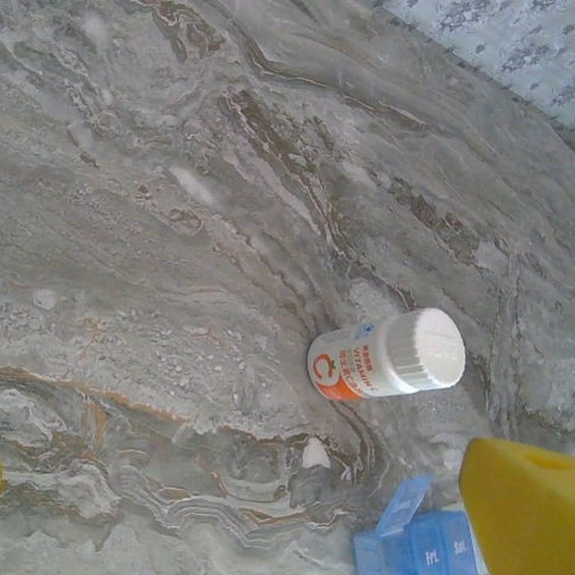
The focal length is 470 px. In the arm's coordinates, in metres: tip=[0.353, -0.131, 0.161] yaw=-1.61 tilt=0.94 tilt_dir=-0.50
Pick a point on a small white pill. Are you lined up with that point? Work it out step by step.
Small white pill: at (315, 453)
Where the gripper would land, going straight down: (61, 464)
Offset right in the image ≈ 0.150 m
Offset up in the image ≈ 0.008 m
Image right, in the arm's axes = (cos(yaw), sin(yaw)) = (cos(-1.61), sin(-1.61)) = (-0.039, -0.999)
Image up, in the arm's axes = (-sin(yaw), cos(yaw)) = (0.999, -0.039)
Move = offset right × image right + offset up × image up = 0.150 × (-0.039, -0.999) + 0.008 × (0.999, -0.039) = (0.002, -0.150) m
Goal = tip + move = (0.353, -0.131) + (0.002, -0.150) = (0.355, -0.281) m
Length of the move = √(0.002² + (-0.150)²) = 0.150 m
Lined up (within 0.02 m)? 0.150 ≥ 0.02, so no
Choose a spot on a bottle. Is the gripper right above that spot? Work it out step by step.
Bottle: at (385, 356)
Where the gripper would land, going straight down: (61, 464)
Offset right in the image ≈ 0.144 m
Offset up in the image ≈ 0.054 m
Image right, in the arm's axes = (cos(yaw), sin(yaw)) = (cos(-1.61), sin(-1.61)) = (-0.039, -0.999)
Image up, in the arm's axes = (-sin(yaw), cos(yaw)) = (0.999, -0.039)
Move = offset right × image right + offset up × image up = 0.144 × (-0.039, -0.999) + 0.054 × (0.999, -0.039) = (0.048, -0.146) m
Goal = tip + move = (0.353, -0.131) + (0.048, -0.146) = (0.401, -0.277) m
Length of the move = √(0.048² + (-0.146)²) = 0.154 m
Lined up (within 0.02 m)? 0.154 ≥ 0.02, so no
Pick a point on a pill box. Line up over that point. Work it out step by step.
Pill box: at (421, 540)
Where the gripper would land, going straight down: (61, 464)
Offset right in the image ≈ 0.210 m
Offset up in the image ≈ -0.042 m
Image right, in the arm's axes = (cos(yaw), sin(yaw)) = (cos(-1.61), sin(-1.61)) = (-0.039, -0.999)
Image up, in the arm's axes = (-sin(yaw), cos(yaw)) = (0.999, -0.039)
Move = offset right × image right + offset up × image up = 0.210 × (-0.039, -0.999) + (-0.042) × (0.999, -0.039) = (-0.050, -0.208) m
Goal = tip + move = (0.353, -0.131) + (-0.050, -0.208) = (0.303, -0.339) m
Length of the move = √((-0.050)² + (-0.208)²) = 0.214 m
Lined up already (within 0.02 m)? 0.214 ≥ 0.02, so no
